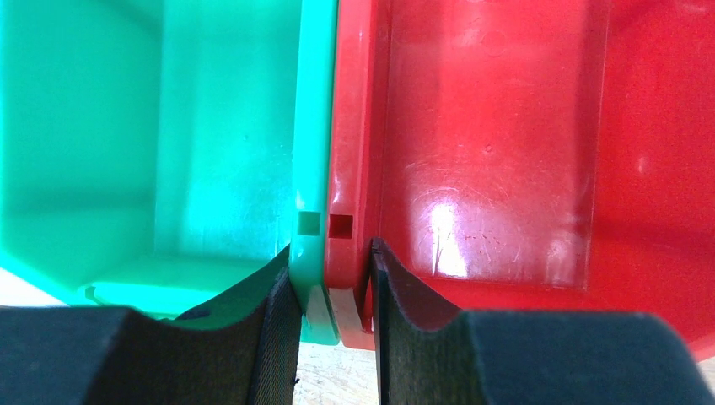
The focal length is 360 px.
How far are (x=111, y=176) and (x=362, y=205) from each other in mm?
127

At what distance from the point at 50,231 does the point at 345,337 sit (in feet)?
0.394

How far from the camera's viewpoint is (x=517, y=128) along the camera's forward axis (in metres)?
0.169

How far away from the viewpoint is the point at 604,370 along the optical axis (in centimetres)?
3.1

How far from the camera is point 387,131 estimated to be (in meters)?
0.177

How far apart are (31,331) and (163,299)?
0.438 ft

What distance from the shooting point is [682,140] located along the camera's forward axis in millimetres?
135

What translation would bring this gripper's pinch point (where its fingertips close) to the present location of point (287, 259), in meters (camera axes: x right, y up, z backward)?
(-0.015, 0.001, 0.037)

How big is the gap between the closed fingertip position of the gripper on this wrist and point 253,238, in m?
0.062

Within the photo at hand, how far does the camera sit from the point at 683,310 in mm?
123

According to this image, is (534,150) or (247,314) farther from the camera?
(534,150)

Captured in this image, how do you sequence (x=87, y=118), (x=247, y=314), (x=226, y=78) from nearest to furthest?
1. (x=247, y=314)
2. (x=87, y=118)
3. (x=226, y=78)

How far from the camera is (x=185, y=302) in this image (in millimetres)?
151

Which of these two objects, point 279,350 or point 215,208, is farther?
point 215,208

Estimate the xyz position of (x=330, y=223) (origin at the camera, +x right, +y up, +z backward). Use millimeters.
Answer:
(-7, -7, -105)

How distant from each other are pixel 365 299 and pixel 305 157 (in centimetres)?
5.1

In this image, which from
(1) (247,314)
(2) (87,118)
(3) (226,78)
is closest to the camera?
(1) (247,314)

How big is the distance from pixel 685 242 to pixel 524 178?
0.062 meters

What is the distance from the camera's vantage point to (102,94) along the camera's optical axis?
0.156 metres

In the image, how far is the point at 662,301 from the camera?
0.132m

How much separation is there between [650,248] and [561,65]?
87 mm

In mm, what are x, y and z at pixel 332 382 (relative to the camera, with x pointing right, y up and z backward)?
(-11, -94, -187)

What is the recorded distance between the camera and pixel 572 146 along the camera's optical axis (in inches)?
6.56

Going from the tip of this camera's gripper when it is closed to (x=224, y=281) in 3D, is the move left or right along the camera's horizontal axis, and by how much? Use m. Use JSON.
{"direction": "left", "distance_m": 0.052}

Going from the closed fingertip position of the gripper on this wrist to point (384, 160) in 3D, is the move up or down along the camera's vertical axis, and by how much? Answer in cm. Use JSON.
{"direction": "up", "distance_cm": 3.9}

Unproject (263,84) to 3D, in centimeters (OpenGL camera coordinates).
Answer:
(-4.7, 6.0, -18.6)

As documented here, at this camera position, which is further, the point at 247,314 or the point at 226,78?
the point at 226,78
